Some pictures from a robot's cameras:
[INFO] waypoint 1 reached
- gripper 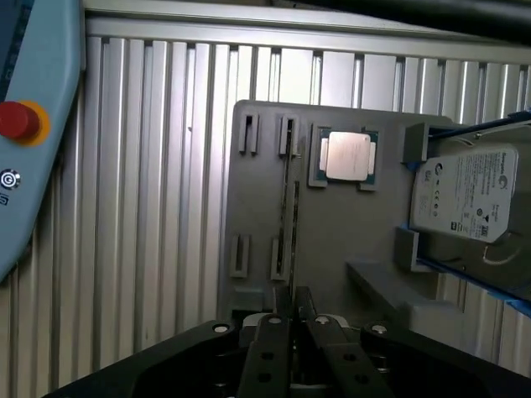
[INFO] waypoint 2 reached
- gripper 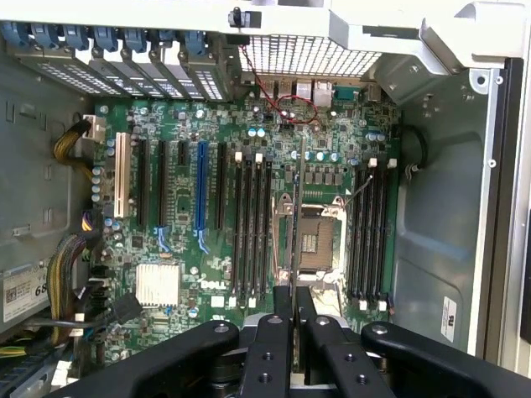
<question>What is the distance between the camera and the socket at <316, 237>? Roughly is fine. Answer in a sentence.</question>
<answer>The distance from the camera to the socket at <316, 237> is 35 cm.</answer>
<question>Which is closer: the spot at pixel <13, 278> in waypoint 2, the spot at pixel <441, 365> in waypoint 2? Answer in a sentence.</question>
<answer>Weighing the spot at pixel <13, 278> in waypoint 2 against the spot at pixel <441, 365> in waypoint 2 for camera distance, the nearer is the spot at pixel <441, 365> in waypoint 2.</answer>
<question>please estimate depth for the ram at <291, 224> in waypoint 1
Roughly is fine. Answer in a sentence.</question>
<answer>The ram at <291, 224> in waypoint 1 appears at a camera distance of 31 cm.</answer>
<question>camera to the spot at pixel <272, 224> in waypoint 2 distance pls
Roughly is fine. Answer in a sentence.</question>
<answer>The spot at pixel <272, 224> in waypoint 2 has a depth from the camera of 35 cm.</answer>
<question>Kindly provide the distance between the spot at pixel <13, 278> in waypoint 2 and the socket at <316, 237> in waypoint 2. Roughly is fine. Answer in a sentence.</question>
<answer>The actual distance between the spot at pixel <13, 278> in waypoint 2 and the socket at <316, 237> in waypoint 2 is close to 27 cm.</answer>
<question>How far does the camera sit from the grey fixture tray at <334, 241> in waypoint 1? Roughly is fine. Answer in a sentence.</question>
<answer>The scene depth at the grey fixture tray at <334, 241> in waypoint 1 is 31 cm.</answer>
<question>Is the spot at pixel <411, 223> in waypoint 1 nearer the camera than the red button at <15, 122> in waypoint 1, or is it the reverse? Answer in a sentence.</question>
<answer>Between the red button at <15, 122> in waypoint 1 and the spot at pixel <411, 223> in waypoint 1, the nearer to the camera turns out to be the red button at <15, 122> in waypoint 1.</answer>
